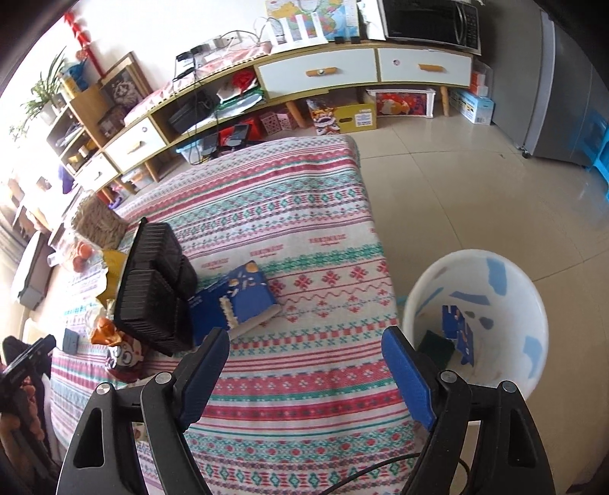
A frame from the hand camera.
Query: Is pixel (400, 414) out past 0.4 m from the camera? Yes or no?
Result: no
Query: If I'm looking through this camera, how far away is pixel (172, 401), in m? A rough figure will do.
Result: 0.06 m
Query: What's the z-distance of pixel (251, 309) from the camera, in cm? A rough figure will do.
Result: 21 cm
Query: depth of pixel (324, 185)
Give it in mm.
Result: 308 mm
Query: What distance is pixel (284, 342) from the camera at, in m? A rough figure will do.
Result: 0.21 m
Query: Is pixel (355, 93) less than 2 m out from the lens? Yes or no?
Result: yes
